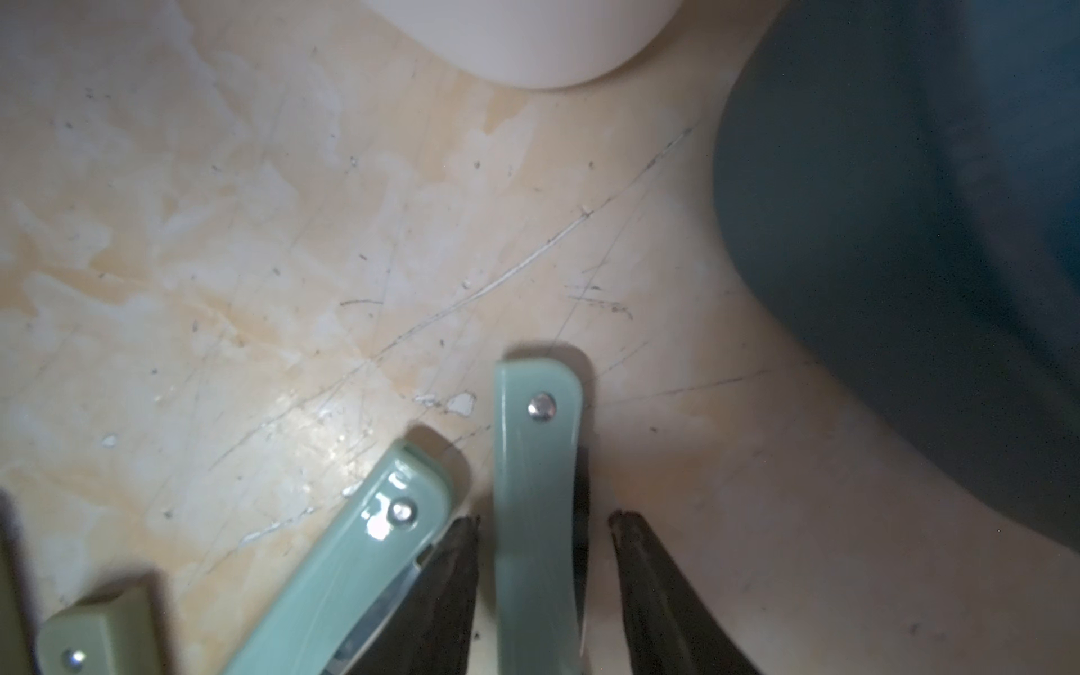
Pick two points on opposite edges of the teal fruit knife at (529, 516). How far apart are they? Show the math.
Real size ≈ 2.0 cm
Edge pixels: (494, 516), (574, 516)
Size in the image = 574 − 494 = 80 px
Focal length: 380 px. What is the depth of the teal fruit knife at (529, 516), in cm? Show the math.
Depth = focal length × real size / size in the image = 380 × 2.0 / 80 = 9.5 cm
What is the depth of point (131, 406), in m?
0.096
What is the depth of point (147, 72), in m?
0.094
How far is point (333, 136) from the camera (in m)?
0.096
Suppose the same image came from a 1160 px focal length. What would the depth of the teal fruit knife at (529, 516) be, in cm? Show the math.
Depth = focal length × real size / size in the image = 1160 × 2.0 / 80 = 29.0 cm
